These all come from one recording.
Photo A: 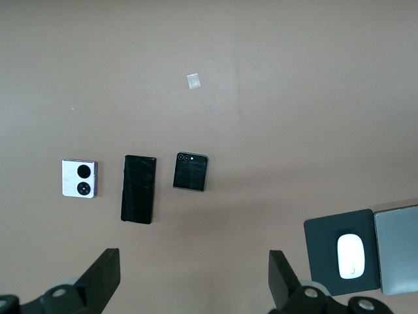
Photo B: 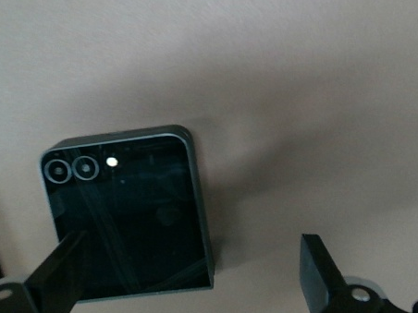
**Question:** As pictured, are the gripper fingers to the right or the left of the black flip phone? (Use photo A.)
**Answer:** Right

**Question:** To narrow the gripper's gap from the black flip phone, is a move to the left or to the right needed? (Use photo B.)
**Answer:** Left

